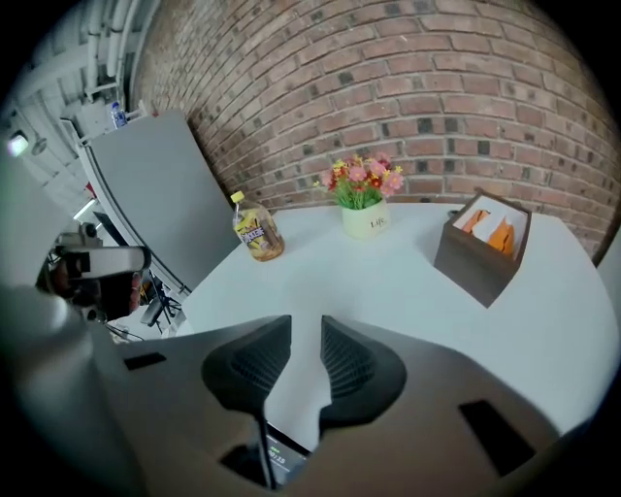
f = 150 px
- distance to the point at (312, 119) minus distance to the point at (316, 286) (cm): 10.0
- lens-to-point at (299, 207) distance (cm): 68.8
- foreground pick, the point at (211, 322) vs the point at (402, 204): point at (211, 322)
- farther from lens, the point at (424, 321) or the point at (309, 122): point at (309, 122)
- range the point at (312, 119) to the point at (211, 322) (cm): 67.2
- est. distance the point at (309, 122) to the point at (424, 321) (cm): 60.6
